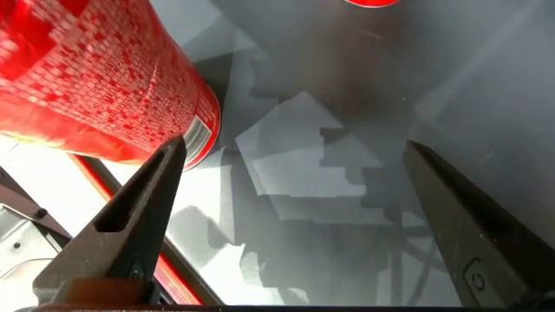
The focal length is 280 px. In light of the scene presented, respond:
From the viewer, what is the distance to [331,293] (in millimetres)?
168

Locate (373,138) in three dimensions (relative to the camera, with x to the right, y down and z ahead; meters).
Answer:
(0.063, -0.010, 0.188)

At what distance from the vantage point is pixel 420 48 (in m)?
0.200

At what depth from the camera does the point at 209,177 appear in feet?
0.603

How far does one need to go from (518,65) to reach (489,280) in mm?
192

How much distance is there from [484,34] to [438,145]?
9.1 centimetres

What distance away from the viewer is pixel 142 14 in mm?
90

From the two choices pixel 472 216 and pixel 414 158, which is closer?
pixel 472 216

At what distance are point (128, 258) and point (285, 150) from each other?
0.125m

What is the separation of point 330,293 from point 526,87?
0.622 ft

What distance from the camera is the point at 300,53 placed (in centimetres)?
20.2

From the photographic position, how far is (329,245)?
0.571 ft

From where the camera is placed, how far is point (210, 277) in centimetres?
17.1

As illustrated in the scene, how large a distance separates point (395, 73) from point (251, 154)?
0.112 meters

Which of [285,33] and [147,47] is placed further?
[285,33]

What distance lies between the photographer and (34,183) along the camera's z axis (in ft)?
0.621

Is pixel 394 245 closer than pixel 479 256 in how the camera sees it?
No

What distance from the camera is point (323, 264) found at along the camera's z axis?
172 millimetres

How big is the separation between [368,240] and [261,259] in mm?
66

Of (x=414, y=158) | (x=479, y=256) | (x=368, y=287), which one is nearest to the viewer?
(x=479, y=256)

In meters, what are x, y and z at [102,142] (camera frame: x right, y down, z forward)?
(-0.066, -0.004, 0.110)

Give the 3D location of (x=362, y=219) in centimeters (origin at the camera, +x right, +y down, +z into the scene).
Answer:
(5.3, 4.0, 17.7)

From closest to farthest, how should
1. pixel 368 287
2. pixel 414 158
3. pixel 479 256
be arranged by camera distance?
pixel 479 256 → pixel 414 158 → pixel 368 287
